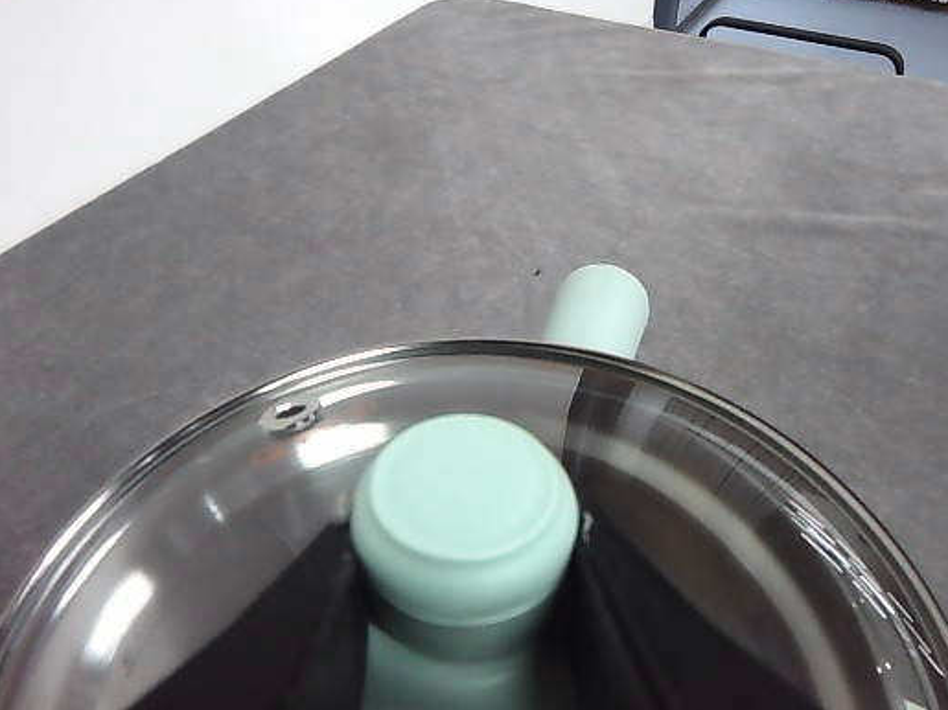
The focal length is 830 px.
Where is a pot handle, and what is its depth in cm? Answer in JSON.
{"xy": [595, 308], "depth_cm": 26.3}
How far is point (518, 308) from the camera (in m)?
0.454
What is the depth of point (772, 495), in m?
0.174
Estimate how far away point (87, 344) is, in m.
0.437
